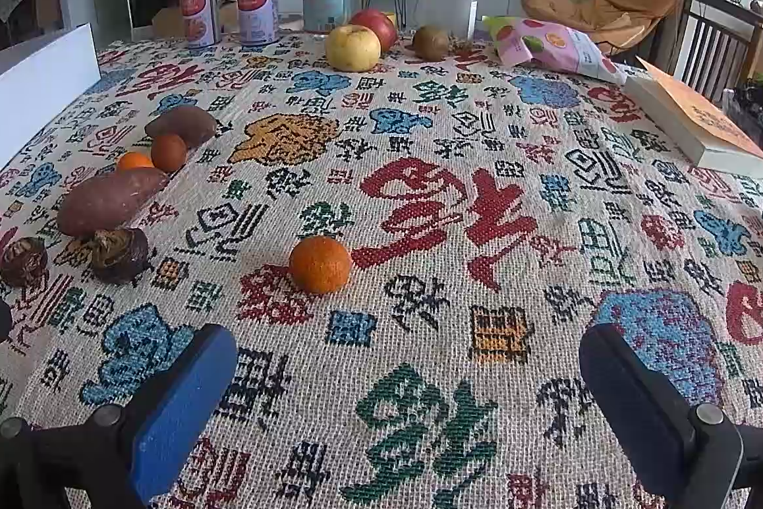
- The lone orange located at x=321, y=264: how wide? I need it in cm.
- 3.4 centimetres, roughly.
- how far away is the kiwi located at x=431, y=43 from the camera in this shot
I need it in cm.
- 50.3 centimetres.
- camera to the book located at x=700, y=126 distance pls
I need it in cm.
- About 34.1 centimetres from the camera.
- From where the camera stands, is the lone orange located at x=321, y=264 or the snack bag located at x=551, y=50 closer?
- The lone orange, it seems.
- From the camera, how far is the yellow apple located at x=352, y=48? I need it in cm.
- That's 44.7 centimetres.
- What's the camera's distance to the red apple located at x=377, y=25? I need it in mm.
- About 490 millimetres from the camera.
